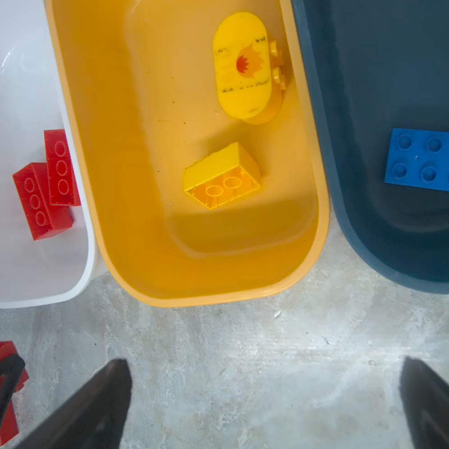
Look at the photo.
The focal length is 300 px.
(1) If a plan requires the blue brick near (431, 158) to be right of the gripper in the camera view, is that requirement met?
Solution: Yes.
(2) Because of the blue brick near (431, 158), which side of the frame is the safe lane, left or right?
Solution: Left.
